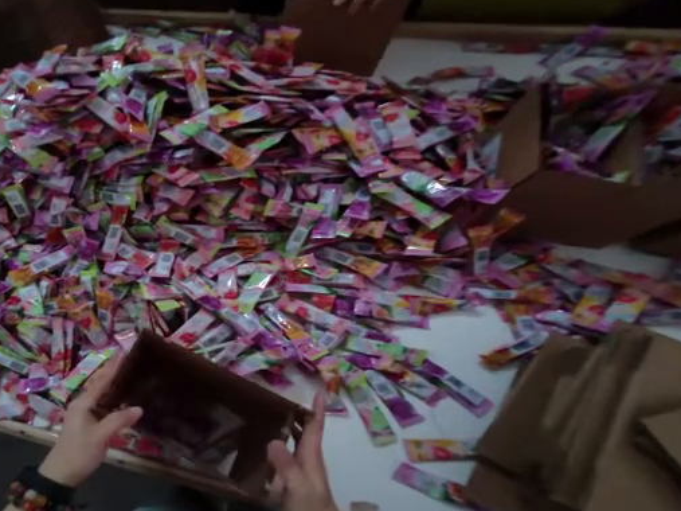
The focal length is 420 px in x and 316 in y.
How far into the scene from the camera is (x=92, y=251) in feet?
1.80

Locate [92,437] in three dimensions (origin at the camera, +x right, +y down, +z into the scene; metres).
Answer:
(-0.198, 0.204, 0.290)

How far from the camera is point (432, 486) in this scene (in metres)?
0.60

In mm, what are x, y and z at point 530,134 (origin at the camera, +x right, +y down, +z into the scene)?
(212, -197, 715)

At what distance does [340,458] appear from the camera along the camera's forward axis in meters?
0.58

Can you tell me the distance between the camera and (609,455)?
0.51 metres

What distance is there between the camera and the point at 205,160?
616 mm

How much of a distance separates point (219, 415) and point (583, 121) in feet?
2.38

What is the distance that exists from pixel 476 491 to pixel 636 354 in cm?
27.8

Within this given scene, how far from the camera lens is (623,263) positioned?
34.43 inches

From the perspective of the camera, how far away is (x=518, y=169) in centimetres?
71.0

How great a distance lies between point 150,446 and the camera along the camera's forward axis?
0.50 m

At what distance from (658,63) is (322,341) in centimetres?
88.4

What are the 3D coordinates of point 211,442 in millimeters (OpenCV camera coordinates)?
(-165, 341, 533)

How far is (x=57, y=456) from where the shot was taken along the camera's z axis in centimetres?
27.7
